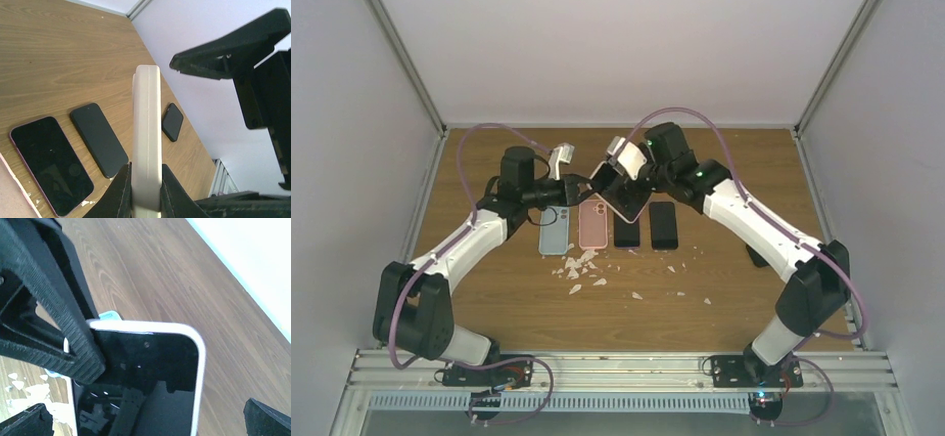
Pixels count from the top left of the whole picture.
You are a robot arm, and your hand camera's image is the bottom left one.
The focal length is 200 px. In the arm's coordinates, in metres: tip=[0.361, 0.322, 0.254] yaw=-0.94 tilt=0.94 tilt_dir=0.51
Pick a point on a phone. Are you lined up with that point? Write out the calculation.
Phone: pixel (136, 395)
Going straight down, the gripper lands at: (142, 419)
Error right in the image ~ -0.004 m
Error up in the image ~ 0.012 m
Image right, in the arm's axes = (cos(yaw), sin(yaw)) = (cos(-0.94), sin(-0.94)) = (0.590, -0.808)
Image up, in the arm's axes = (-sin(yaw), cos(yaw)) = (0.808, 0.590)
Move = error right * image right + error up * image up = -0.004 * (0.590, -0.808) + 0.012 * (0.808, 0.590) = (0.007, 0.010) m
Goal = tip + move = (0.361, 0.322) + (0.007, 0.010) = (0.368, 0.332) m
Distance to move = sqrt(0.007**2 + 0.010**2) = 0.012 m
Lined up (within 0.02 m)? 0.012 < 0.02, so yes
